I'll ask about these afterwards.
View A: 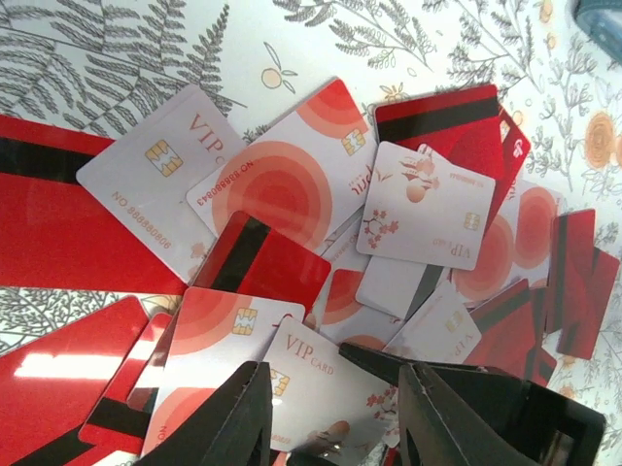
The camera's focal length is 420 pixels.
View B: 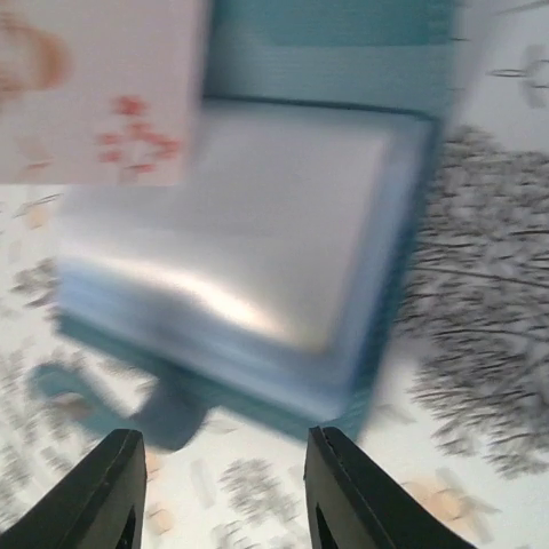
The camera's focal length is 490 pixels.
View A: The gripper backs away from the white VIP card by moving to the left.
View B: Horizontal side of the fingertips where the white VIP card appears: left
